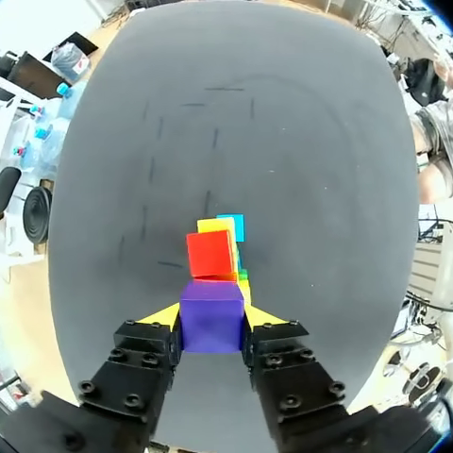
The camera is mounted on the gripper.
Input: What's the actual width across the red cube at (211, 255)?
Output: Something like 0.030 m.
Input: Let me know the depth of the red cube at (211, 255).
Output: Approximately 0.136 m.
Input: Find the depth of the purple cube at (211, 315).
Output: About 0.095 m.
